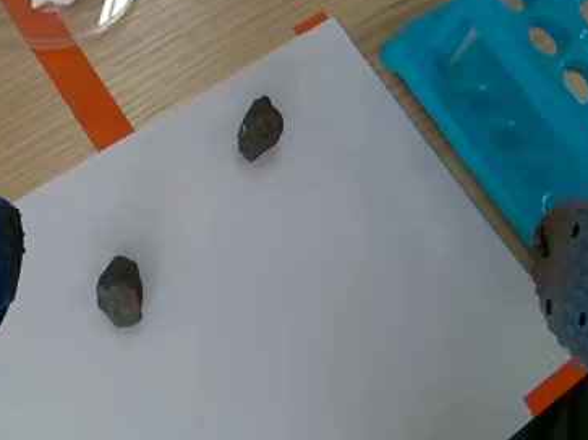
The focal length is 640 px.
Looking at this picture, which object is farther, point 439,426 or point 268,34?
point 268,34

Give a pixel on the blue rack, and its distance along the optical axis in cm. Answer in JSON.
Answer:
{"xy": [582, 118], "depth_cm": 25.6}

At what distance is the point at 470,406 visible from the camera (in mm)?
294

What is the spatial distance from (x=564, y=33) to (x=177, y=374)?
0.692 ft

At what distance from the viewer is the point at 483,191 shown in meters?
0.322

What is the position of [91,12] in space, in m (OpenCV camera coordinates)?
(-0.098, -0.101, 0.300)

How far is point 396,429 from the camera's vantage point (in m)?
0.285

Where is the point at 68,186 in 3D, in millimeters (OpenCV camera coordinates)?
(-101, -15, 278)

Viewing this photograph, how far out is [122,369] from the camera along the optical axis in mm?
265

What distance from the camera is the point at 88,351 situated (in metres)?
0.264

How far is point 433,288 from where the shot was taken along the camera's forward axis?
30.3 centimetres

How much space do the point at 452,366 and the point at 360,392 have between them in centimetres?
4.5

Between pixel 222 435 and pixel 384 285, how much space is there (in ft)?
0.325

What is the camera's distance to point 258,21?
0.318 metres

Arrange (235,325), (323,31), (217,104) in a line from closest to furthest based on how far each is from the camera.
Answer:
(235,325)
(217,104)
(323,31)

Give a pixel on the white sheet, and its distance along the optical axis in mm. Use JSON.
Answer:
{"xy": [282, 421], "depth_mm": 275}

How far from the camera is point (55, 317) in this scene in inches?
10.40

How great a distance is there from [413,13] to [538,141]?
91 millimetres

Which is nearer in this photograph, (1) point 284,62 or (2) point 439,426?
(2) point 439,426
